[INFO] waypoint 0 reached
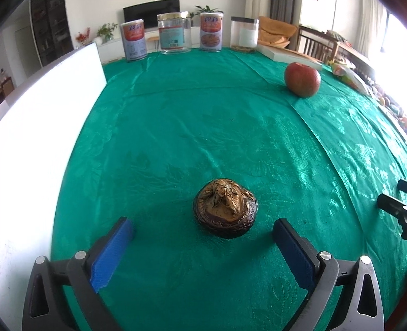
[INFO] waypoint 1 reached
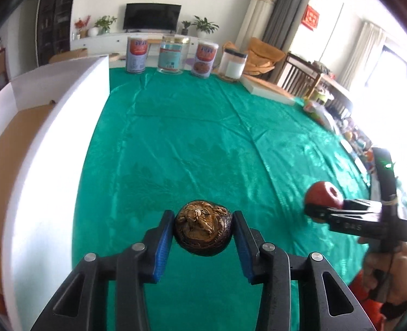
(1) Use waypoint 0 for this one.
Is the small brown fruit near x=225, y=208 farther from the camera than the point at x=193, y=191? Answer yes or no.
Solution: no
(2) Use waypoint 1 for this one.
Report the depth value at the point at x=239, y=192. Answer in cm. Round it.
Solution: 24 centimeters
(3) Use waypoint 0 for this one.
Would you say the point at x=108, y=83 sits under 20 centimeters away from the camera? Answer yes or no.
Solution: no
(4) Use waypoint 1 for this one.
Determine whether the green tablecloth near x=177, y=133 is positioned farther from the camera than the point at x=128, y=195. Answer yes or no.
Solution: yes
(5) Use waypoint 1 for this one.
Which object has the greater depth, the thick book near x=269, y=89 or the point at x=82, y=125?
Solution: the thick book near x=269, y=89
